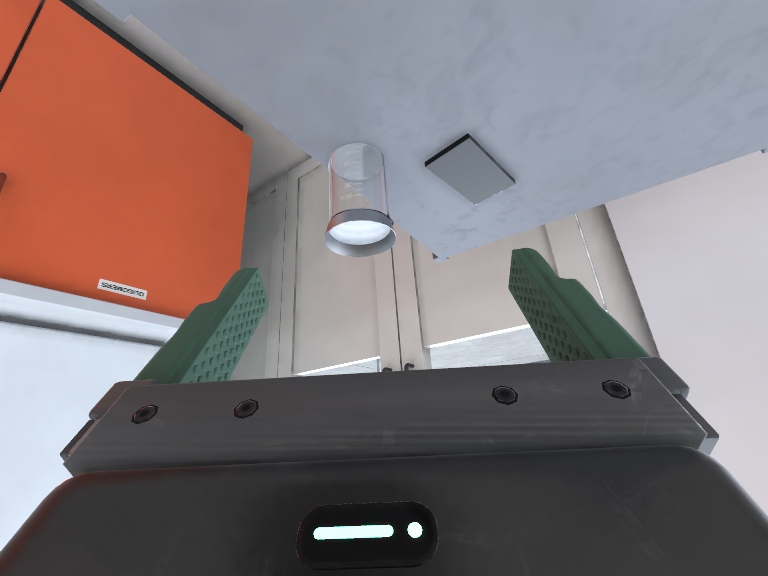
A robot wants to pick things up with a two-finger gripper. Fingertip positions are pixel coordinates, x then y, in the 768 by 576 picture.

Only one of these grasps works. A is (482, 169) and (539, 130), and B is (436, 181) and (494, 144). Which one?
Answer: B

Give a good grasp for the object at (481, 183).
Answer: [[444, 187], [502, 153]]

